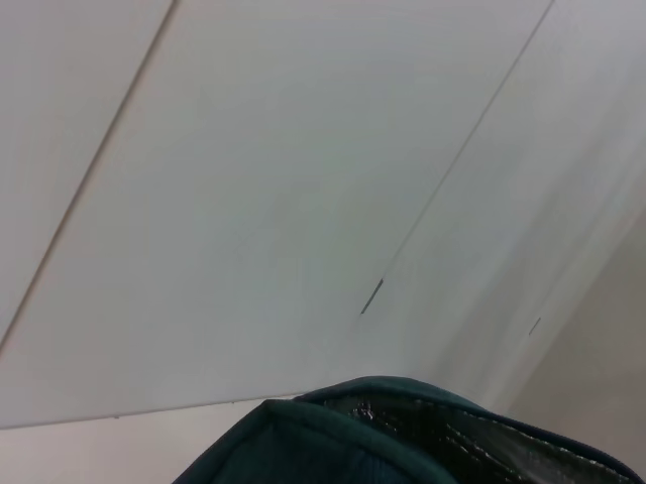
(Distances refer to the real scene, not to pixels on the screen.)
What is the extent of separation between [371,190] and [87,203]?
255mm

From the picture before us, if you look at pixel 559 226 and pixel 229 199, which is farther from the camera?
pixel 559 226

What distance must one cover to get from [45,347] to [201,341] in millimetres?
127

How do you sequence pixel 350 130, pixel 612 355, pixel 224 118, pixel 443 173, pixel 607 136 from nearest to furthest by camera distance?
pixel 224 118, pixel 350 130, pixel 443 173, pixel 607 136, pixel 612 355

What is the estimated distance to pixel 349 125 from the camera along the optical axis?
0.45m

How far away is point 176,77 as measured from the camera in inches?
12.54

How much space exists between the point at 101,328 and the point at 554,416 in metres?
1.37

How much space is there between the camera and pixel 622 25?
0.71 meters

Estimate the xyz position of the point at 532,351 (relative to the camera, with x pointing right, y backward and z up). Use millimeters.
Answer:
(473, -1354, -234)

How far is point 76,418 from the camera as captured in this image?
1.326 ft

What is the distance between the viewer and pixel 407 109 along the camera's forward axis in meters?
0.49

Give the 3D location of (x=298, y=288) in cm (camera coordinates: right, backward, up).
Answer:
(-1.5, -51.6, -3.7)

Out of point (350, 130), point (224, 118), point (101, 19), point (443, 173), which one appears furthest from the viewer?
point (443, 173)

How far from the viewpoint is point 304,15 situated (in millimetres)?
359

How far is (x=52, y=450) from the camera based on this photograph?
37.1 centimetres

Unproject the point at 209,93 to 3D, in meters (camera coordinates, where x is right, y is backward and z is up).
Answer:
(-0.059, -0.340, 0.084)

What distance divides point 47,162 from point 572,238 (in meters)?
0.95

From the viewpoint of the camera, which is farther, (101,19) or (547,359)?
(547,359)

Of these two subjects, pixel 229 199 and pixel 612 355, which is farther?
pixel 612 355

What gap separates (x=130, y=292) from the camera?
0.38m

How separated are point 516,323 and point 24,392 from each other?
907 mm

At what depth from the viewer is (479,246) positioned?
0.76m

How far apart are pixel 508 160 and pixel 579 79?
13.0 centimetres
